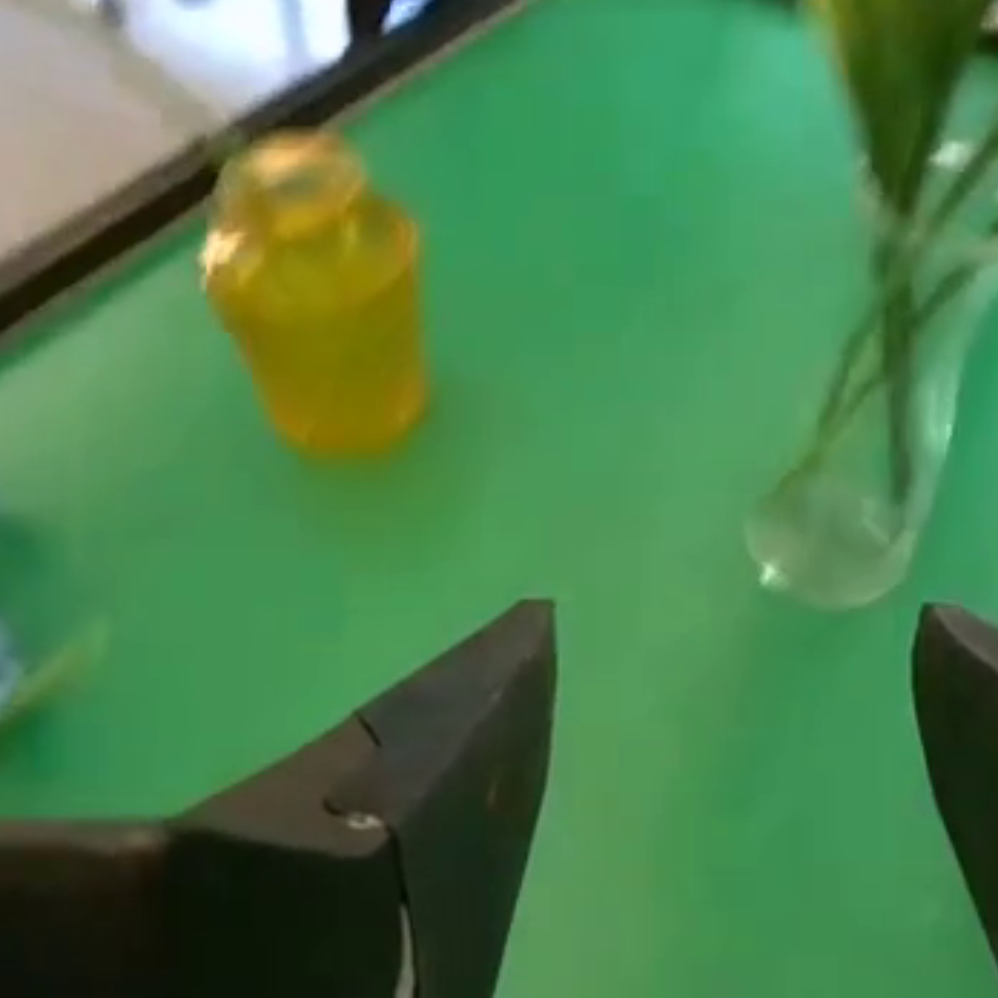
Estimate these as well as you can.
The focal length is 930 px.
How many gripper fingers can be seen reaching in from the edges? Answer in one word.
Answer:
Two
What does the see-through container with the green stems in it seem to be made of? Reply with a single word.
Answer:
Glass
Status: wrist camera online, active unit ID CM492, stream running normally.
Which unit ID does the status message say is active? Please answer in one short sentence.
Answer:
The active unit ID is CM492.
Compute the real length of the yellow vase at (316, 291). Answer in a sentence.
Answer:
At full length, the yellow vase at (316, 291) measures close to 11.6 cm.
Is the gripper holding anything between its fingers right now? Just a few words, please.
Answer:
No, it's empty.
